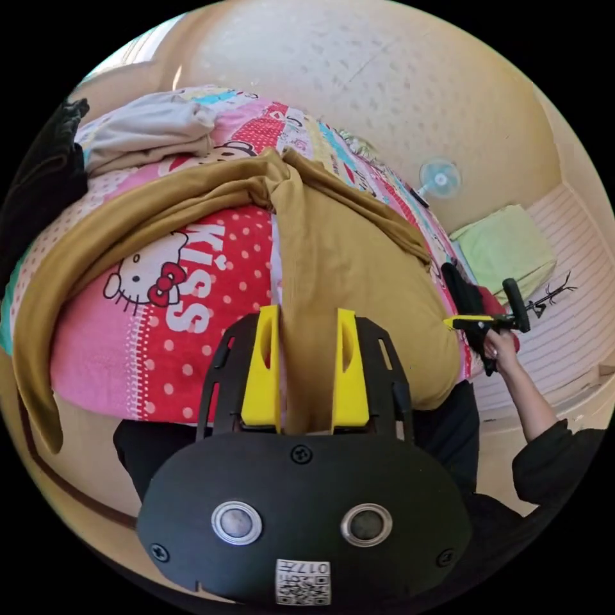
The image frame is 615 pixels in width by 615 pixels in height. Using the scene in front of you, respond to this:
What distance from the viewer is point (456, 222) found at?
1.66 metres

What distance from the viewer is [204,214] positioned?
14.6 cm

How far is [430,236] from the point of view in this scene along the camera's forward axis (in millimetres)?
770

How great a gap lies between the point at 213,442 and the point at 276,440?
22 millimetres

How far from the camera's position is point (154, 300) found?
0.357ft

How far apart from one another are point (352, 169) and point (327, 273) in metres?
0.64

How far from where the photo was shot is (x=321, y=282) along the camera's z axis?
0.621ft

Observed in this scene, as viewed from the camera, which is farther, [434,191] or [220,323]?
[434,191]

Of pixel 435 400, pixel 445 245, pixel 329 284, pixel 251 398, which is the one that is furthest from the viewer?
pixel 445 245

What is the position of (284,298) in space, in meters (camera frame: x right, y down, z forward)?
(-0.022, -0.014, 0.152)

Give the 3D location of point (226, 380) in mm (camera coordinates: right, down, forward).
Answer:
(-38, 30, 74)

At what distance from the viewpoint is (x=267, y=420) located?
61mm

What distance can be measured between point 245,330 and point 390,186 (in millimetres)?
1143

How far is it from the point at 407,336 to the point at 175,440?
1.012ft

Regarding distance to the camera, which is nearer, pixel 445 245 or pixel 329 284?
pixel 329 284

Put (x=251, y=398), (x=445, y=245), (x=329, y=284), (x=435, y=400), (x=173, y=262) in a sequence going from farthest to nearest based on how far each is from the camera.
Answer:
(x=445, y=245) → (x=435, y=400) → (x=329, y=284) → (x=173, y=262) → (x=251, y=398)

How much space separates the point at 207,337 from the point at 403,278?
32.9cm

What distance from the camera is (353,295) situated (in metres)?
0.21

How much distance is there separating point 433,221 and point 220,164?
150.6cm

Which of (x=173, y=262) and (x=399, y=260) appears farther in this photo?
(x=399, y=260)

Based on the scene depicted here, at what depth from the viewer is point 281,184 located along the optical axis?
0.20 metres

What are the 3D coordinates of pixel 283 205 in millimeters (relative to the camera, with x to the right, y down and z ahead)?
(-32, -131, 192)

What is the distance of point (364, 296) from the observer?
0.735 feet
